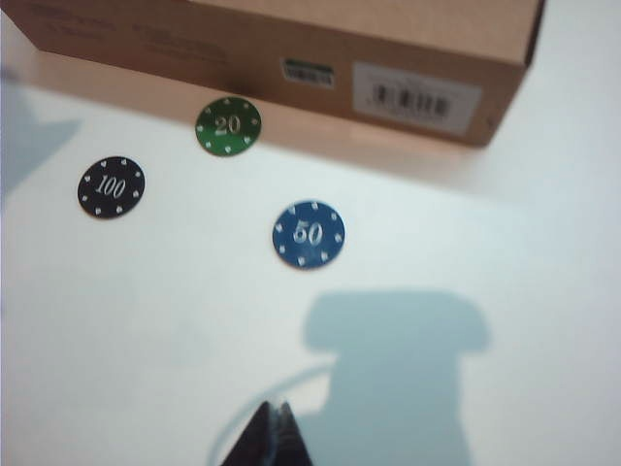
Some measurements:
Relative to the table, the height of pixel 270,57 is 1.6 inches.
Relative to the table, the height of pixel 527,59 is 2.6 inches.
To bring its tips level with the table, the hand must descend 4.7 inches.
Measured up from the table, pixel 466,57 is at 2.5 inches.
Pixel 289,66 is 1.4 inches above the table.
